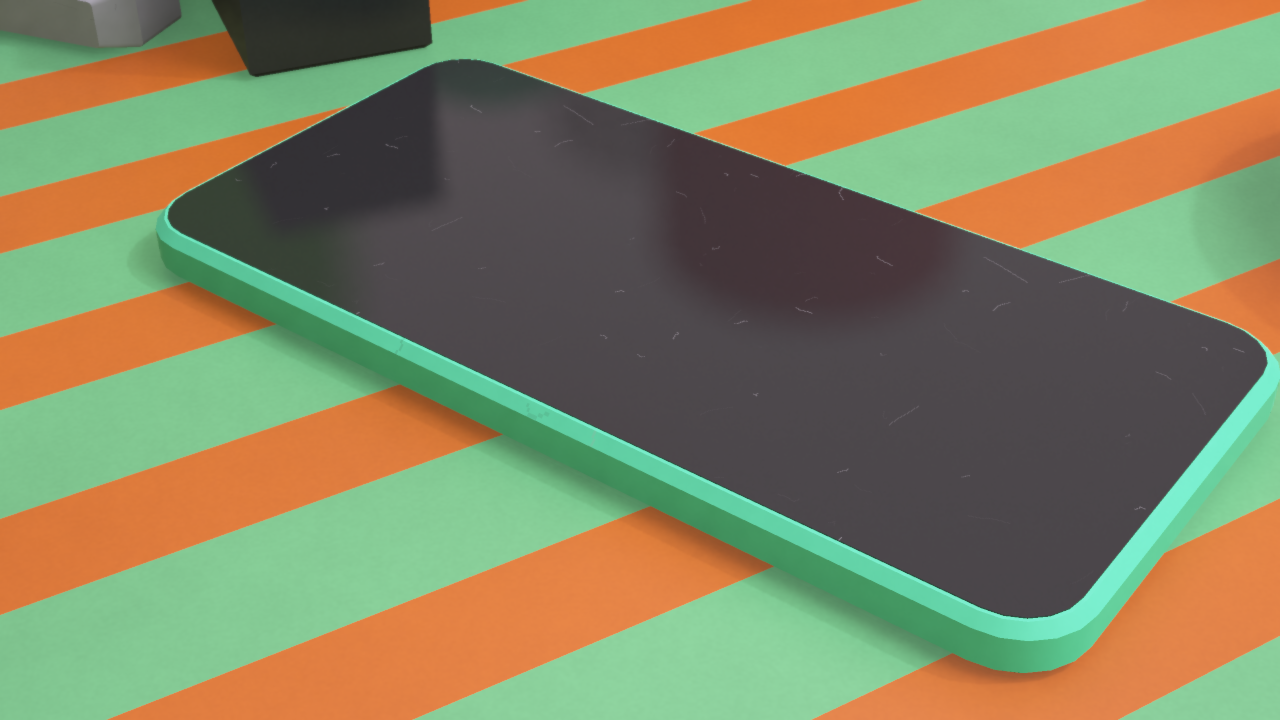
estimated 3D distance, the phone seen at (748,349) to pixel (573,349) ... 0.024 metres
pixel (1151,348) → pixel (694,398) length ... 0.063 metres
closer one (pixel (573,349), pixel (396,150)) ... pixel (573,349)
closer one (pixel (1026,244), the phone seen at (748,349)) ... the phone seen at (748,349)
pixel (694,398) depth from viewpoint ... 0.234 metres
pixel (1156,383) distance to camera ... 0.236 metres
